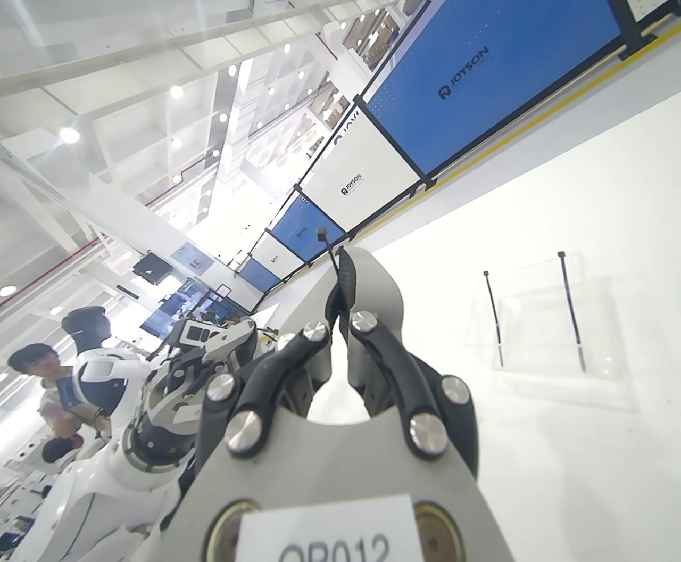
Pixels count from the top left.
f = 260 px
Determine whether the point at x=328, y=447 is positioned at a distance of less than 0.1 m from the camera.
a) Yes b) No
a) Yes
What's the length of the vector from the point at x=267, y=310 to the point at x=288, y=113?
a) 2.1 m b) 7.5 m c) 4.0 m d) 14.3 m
b) 7.5 m
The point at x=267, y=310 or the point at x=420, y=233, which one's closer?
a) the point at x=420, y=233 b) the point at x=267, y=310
a) the point at x=420, y=233
